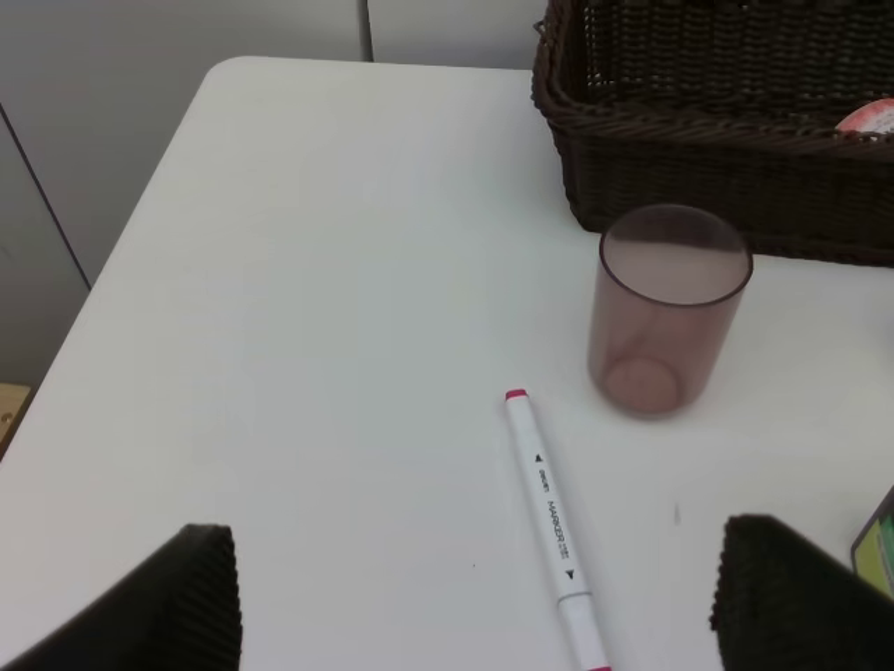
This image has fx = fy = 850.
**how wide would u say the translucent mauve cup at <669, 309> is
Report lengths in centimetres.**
5.9 centimetres

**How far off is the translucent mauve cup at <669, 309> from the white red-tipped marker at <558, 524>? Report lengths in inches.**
4.0 inches

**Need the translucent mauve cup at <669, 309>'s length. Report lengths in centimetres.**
10.0 centimetres

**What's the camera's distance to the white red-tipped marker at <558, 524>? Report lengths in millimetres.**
359 millimetres

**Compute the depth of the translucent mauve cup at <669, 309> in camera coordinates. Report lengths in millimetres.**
341 millimetres

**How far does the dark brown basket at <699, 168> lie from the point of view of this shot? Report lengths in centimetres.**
43.1 centimetres

